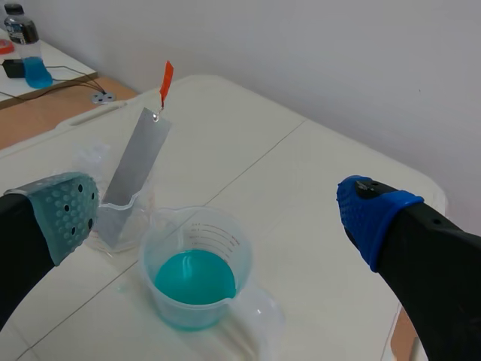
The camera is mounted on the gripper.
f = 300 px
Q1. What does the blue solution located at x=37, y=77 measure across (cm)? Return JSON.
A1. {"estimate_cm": 5.9}

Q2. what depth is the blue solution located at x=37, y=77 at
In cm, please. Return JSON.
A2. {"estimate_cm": 89.4}

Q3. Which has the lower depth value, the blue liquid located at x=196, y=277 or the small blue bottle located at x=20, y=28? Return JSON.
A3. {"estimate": "blue liquid"}

